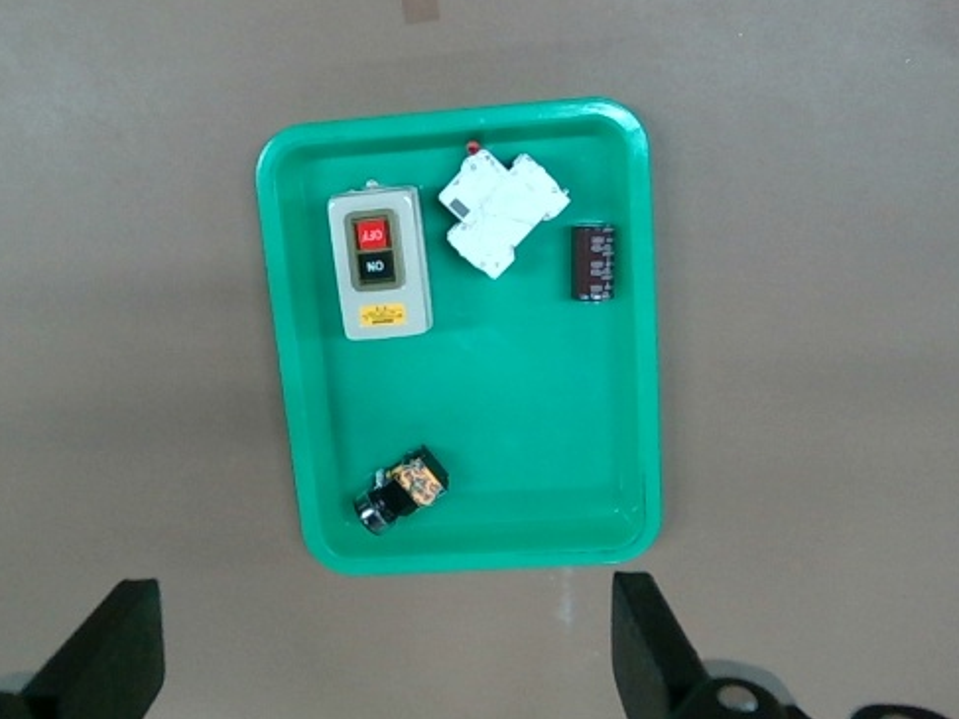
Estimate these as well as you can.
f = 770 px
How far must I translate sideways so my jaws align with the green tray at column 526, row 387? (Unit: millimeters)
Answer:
74 to the right
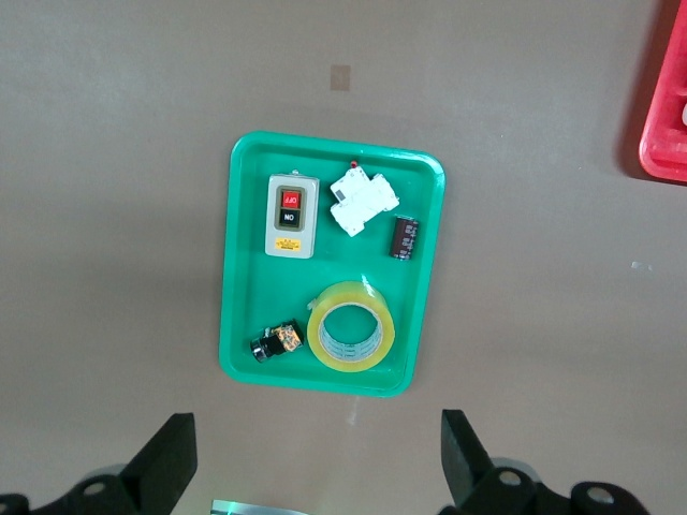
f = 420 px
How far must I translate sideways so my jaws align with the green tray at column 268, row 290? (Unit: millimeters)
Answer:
97 to the left
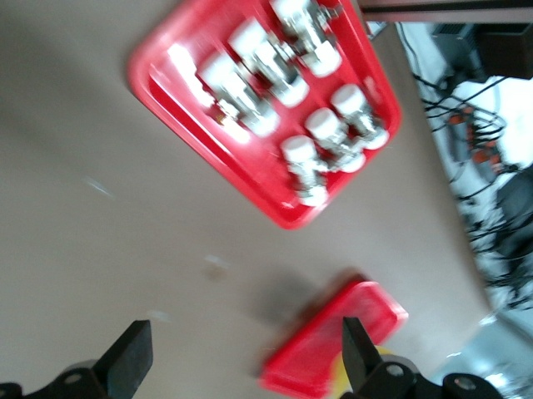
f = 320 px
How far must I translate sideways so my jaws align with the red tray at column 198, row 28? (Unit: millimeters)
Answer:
69 to the left
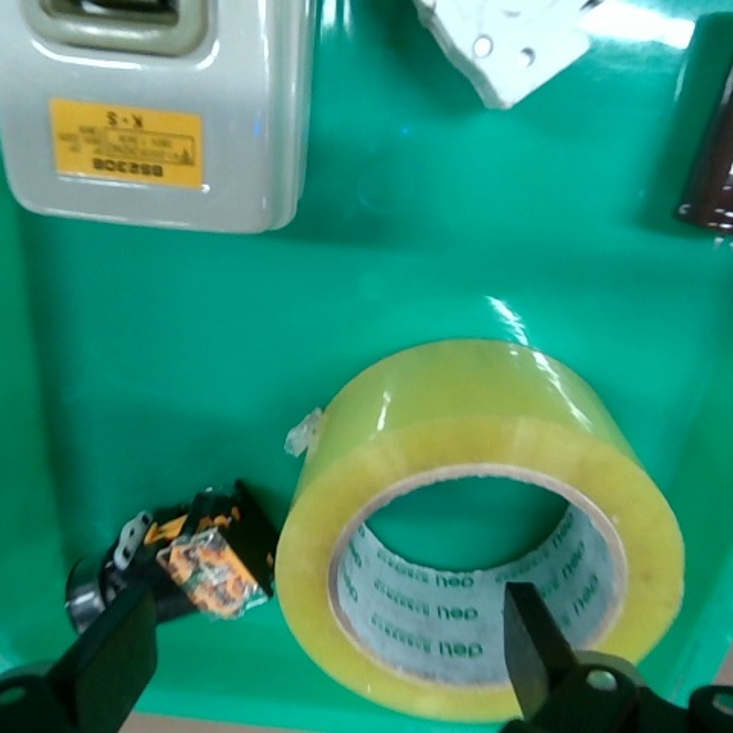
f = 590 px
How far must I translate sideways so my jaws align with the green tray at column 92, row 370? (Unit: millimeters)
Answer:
81 to the left
